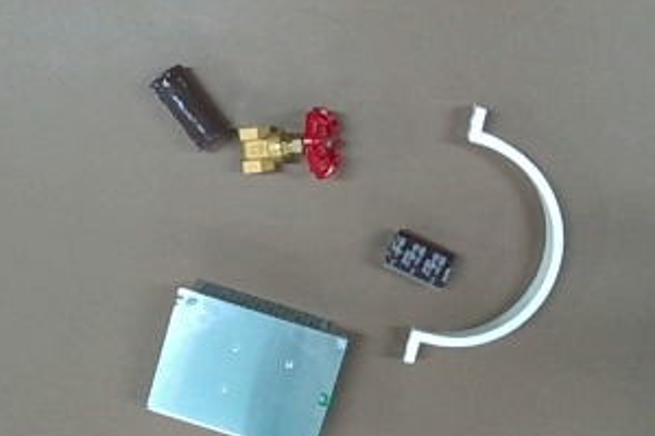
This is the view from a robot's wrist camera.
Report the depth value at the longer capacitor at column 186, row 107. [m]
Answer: 0.618 m
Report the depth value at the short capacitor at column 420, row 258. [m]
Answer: 0.624 m
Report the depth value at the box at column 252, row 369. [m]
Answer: 0.624 m
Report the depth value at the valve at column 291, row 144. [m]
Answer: 0.623 m
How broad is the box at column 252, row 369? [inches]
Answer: 5.2 in
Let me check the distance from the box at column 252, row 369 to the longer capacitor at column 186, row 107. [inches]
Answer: 7.8 in
